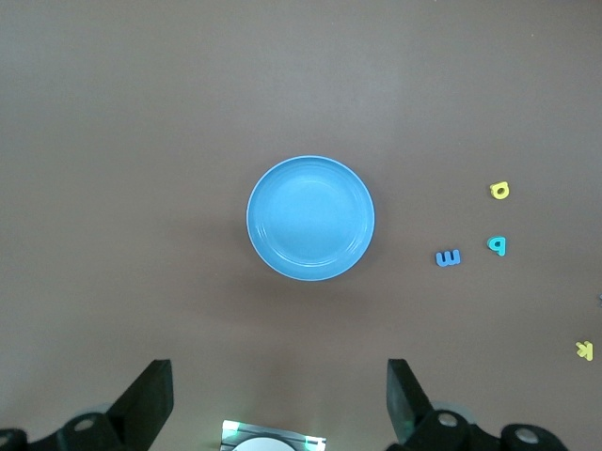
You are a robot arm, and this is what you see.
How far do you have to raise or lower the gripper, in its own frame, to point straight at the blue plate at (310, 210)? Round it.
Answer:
0.06 m up
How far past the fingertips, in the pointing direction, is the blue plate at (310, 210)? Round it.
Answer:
~0.42 m
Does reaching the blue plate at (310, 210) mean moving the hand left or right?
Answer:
right
